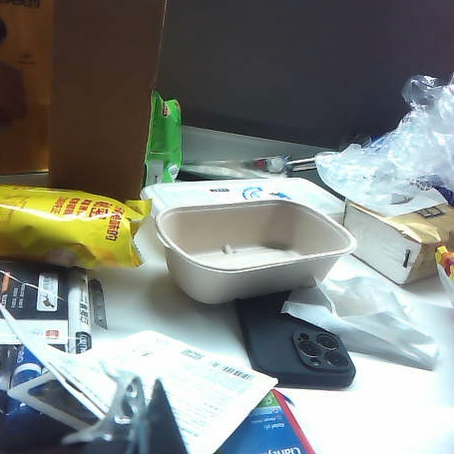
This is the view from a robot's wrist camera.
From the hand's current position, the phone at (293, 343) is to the right.
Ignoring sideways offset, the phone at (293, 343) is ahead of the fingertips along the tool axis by 19.9 centimeters.
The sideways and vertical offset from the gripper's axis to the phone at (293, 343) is 9.0 centimeters to the right and 18.1 centimeters down.
